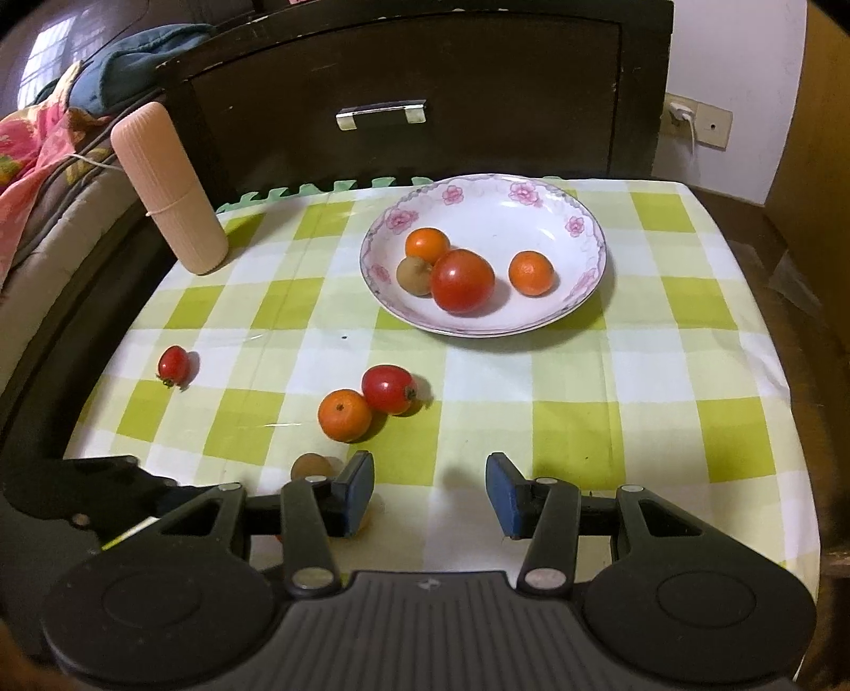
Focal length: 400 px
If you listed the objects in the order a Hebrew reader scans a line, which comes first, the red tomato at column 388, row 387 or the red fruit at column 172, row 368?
the red tomato
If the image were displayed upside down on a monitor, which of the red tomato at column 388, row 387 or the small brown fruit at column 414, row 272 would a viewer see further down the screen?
the small brown fruit
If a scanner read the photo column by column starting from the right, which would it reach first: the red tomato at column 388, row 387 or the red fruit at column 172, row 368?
the red tomato
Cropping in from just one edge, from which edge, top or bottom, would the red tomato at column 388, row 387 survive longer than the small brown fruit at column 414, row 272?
top
